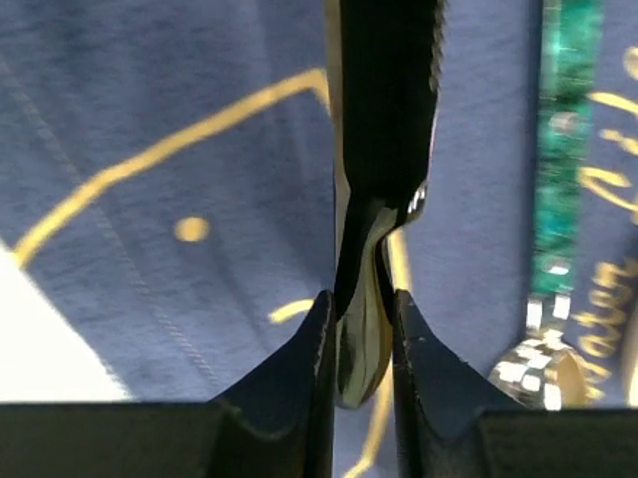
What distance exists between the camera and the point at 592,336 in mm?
199

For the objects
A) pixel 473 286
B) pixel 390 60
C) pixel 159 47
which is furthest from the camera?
pixel 473 286

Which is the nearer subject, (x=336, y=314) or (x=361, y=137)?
(x=361, y=137)

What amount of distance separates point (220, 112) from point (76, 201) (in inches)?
1.51

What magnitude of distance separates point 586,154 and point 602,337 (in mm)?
86

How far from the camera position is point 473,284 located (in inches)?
6.71

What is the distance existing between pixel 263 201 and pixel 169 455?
108 millimetres

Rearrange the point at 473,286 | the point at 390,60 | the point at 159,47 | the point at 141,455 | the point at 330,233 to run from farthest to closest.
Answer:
the point at 473,286
the point at 330,233
the point at 159,47
the point at 390,60
the point at 141,455

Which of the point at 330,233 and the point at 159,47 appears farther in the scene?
the point at 330,233

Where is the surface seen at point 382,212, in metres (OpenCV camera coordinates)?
(0.013, -0.005, 0.112)

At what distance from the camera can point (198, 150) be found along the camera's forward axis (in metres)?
0.128

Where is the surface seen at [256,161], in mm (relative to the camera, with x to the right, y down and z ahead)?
(-14, -18, 132)

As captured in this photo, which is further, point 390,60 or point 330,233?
point 330,233

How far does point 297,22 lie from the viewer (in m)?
0.114

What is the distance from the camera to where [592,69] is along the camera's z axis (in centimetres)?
13.1

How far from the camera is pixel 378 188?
10.7cm

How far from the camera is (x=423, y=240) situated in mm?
155

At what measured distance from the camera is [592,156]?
147mm

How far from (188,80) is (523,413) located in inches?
4.01

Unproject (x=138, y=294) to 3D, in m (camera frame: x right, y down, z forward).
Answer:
(-0.046, 0.014, 0.149)

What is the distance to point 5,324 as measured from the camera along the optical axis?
0.504ft

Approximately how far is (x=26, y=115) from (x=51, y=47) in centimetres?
1.6
